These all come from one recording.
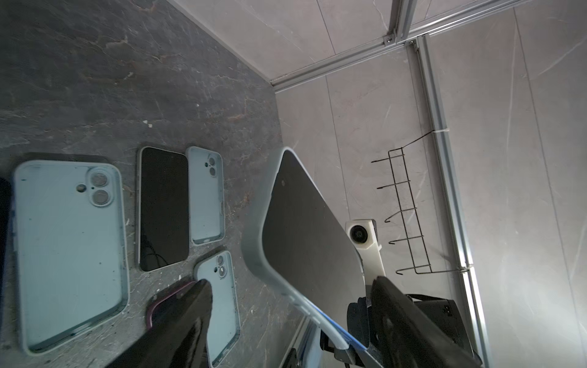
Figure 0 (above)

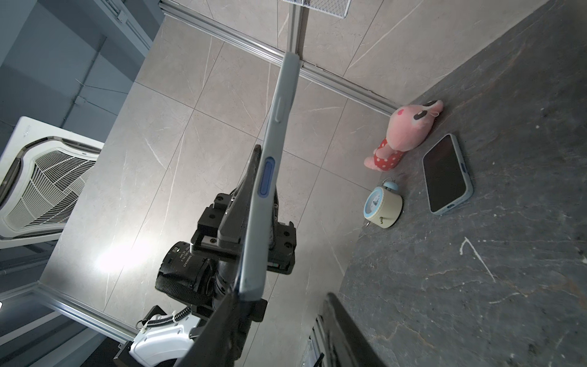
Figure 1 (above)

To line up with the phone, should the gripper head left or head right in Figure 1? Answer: right
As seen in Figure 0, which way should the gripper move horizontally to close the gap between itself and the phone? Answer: left
